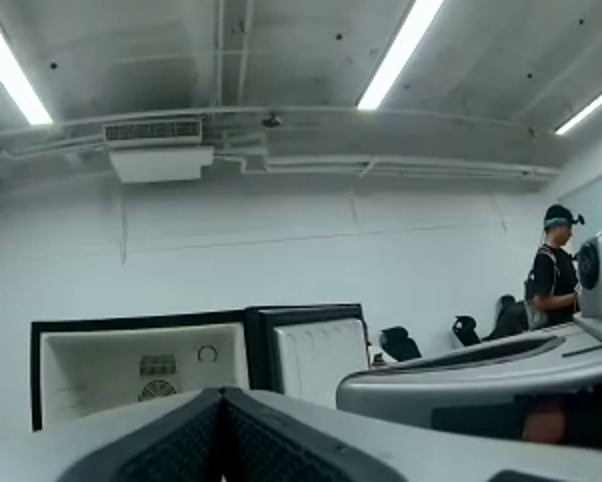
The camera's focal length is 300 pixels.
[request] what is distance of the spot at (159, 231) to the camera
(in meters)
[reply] 2.842 m or so.
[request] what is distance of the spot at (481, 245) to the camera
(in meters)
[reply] 4.008 m or so.
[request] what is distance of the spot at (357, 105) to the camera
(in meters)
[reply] 2.606 m or so.
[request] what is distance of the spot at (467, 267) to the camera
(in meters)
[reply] 3.838 m or so.
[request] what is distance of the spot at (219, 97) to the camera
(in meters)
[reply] 2.537 m or so.
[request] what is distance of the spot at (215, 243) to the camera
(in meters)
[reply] 2.984 m or so.
